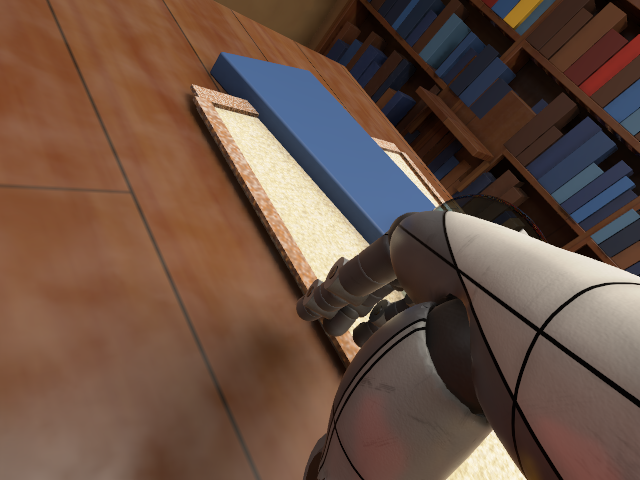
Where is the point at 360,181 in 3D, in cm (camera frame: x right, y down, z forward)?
(4.2, -6.1, 41.8)

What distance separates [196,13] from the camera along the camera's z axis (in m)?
0.514

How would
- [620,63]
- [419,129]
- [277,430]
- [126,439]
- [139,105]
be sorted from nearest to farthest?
1. [126,439]
2. [277,430]
3. [139,105]
4. [620,63]
5. [419,129]

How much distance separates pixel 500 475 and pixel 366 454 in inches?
10.17

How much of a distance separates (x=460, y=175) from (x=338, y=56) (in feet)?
4.154

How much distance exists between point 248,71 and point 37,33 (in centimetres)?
18.5

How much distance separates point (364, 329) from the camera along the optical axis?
220 millimetres

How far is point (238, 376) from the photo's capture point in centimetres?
21.6

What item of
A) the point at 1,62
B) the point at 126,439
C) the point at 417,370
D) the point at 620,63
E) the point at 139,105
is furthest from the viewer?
the point at 620,63

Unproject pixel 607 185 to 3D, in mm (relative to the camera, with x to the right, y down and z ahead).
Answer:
(1370, -260, 1921)

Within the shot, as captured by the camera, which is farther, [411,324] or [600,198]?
[600,198]

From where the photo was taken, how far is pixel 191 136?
1.088 feet

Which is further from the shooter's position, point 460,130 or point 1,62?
point 460,130

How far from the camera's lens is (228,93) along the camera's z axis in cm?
42.0

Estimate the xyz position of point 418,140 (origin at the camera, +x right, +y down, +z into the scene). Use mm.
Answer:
(620, -626, 2538)

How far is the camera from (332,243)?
1.127ft

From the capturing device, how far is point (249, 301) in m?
0.255

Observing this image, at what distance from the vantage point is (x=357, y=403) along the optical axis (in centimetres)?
8.9

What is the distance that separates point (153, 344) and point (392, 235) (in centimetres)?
13.4

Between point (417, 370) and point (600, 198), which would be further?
point (600, 198)

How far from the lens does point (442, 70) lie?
94.58 inches

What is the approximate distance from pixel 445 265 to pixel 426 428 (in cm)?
3.6

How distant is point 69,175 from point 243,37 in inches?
16.46
